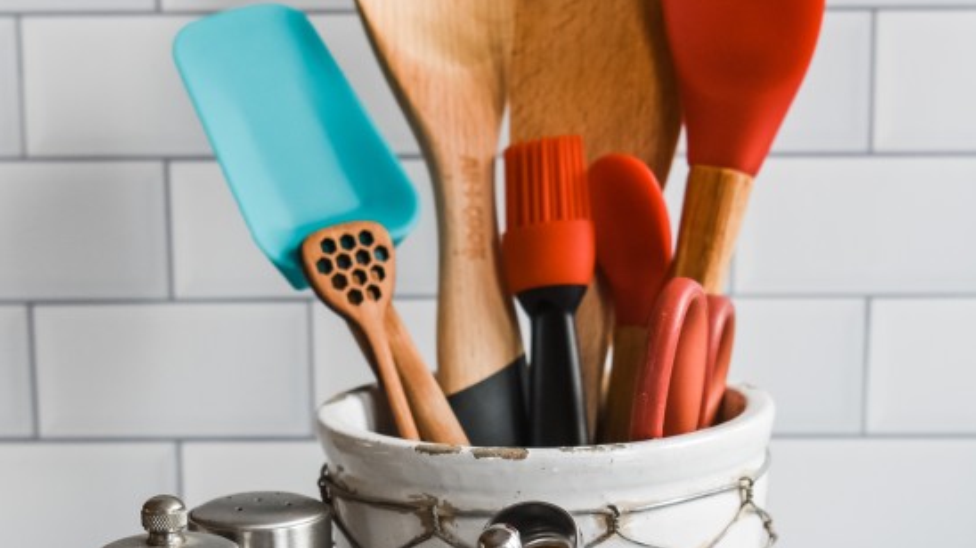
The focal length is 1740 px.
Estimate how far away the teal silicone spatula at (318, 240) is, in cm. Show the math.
Endpoints: (207, 16), (465, 445)
Real size ~ 24.3 cm
Size in pixels = sqrt((465 - 207)**2 + (445 - 16)**2) = 501 px
Distance from the camera = focal length * real size / size in pixels = 1740 * 24.3 / 501 = 84.4 cm
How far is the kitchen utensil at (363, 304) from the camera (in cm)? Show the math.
Endpoints: (370, 222), (398, 436)
Real size ~ 10.0 cm
Size in pixels = sqrt((398 - 370)**2 + (436 - 222)**2) = 216 px
Distance from the camera = focal length * real size / size in pixels = 1740 * 10.0 / 216 = 80.6 cm
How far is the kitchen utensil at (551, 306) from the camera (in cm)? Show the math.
Endpoints: (547, 136), (547, 448)
Real size ~ 14.3 cm
Size in pixels = 448 - 136 = 312 px
Distance from the camera = focal length * real size / size in pixels = 1740 * 14.3 / 312 = 79.8 cm
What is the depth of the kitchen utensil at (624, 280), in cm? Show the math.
Endpoints: (613, 152), (626, 440)
Real size ~ 13.9 cm
Size in pixels = sqrt((626 - 613)**2 + (440 - 152)**2) = 288 px
Distance from the camera = focal length * real size / size in pixels = 1740 * 13.9 / 288 = 84.0 cm
